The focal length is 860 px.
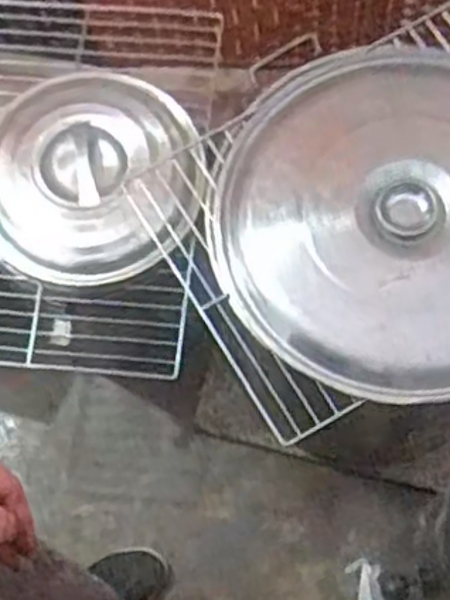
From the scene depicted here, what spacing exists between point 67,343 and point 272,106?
1.328 feet

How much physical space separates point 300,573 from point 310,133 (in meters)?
0.694

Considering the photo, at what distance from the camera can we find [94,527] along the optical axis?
4.626ft

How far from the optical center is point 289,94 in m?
1.121

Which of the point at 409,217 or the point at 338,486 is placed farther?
the point at 338,486

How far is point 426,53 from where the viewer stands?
1.113m

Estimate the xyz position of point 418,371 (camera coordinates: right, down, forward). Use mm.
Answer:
(224, 83, 987)

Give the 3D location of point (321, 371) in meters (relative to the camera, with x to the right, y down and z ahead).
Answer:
(0.112, 0.083, 0.988)

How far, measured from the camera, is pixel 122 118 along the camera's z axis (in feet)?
3.901

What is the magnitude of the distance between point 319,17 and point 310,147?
0.438m

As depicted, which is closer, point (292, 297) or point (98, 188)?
point (292, 297)

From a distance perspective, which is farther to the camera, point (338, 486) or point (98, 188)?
point (338, 486)

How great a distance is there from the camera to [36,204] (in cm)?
121.0

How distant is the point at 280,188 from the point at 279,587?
649mm

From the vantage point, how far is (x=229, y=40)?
1515mm

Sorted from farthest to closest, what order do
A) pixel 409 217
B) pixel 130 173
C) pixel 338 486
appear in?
pixel 338 486 > pixel 130 173 > pixel 409 217

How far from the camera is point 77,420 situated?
149.2 cm

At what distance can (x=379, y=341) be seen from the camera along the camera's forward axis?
991 mm

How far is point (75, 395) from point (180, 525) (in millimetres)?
298

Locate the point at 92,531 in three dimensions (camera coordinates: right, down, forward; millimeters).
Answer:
(-224, 388, 1409)

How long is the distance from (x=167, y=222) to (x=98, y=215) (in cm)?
9.3

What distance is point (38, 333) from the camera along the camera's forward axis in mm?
1174

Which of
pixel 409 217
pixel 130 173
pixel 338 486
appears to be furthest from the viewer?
pixel 338 486
